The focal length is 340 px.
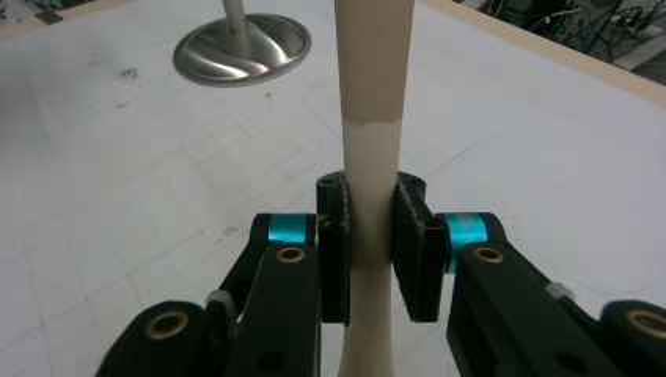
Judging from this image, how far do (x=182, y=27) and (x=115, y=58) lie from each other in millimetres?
87

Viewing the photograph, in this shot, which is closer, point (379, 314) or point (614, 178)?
point (379, 314)

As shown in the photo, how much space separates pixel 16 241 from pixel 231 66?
0.729 ft

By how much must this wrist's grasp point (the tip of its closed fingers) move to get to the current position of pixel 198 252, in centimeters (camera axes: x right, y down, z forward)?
(-9.4, 3.4, 10.3)

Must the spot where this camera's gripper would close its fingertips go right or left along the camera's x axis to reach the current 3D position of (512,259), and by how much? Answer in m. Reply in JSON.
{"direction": "right", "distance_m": 0.026}

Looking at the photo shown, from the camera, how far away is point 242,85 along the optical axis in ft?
1.071

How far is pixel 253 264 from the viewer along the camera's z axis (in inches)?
2.93

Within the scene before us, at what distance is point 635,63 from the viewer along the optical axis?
131.8 centimetres

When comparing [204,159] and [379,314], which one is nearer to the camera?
[379,314]

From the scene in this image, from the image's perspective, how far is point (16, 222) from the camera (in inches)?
9.28

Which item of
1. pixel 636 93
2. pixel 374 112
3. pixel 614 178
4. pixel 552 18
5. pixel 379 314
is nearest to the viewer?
pixel 374 112

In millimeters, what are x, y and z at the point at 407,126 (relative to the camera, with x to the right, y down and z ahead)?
(62, -51, 282)

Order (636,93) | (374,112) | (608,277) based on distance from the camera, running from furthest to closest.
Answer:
1. (636,93)
2. (608,277)
3. (374,112)

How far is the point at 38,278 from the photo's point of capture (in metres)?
0.209

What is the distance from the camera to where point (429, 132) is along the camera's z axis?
276 millimetres

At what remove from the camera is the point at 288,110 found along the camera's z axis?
0.986 feet

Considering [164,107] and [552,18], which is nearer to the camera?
[164,107]

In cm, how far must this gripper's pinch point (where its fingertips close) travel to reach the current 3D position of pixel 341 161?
15.0

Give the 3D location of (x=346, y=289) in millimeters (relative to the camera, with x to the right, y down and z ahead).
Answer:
(3, 24, 79)

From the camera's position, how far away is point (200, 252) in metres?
0.216

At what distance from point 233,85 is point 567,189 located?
291mm

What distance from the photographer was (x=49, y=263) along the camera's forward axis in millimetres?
215

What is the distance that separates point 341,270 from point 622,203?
24.3 cm

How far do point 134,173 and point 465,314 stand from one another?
265mm

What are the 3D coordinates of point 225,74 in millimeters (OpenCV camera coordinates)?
(-105, -111, 333)

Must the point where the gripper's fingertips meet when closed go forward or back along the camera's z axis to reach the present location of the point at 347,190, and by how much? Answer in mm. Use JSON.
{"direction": "back", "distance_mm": 21}

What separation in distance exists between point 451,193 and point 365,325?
0.146 metres
